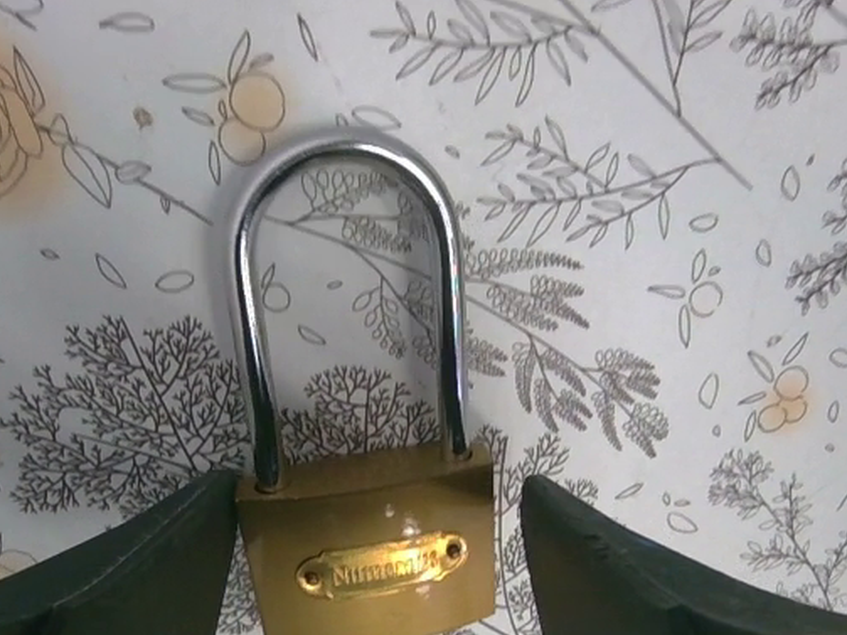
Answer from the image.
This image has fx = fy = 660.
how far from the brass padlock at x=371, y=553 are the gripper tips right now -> 0.015 m
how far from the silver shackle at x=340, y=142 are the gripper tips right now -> 0.073 m
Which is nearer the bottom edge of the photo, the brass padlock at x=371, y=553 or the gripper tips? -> the brass padlock at x=371, y=553
